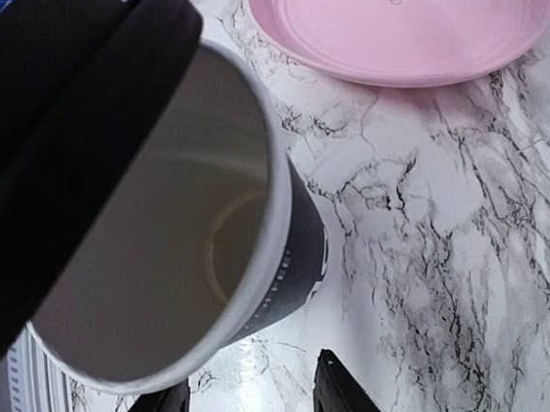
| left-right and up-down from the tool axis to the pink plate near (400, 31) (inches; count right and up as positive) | (3, 4) |
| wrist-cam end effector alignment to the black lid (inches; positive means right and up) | (-1, 3) |
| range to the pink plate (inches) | 6 |
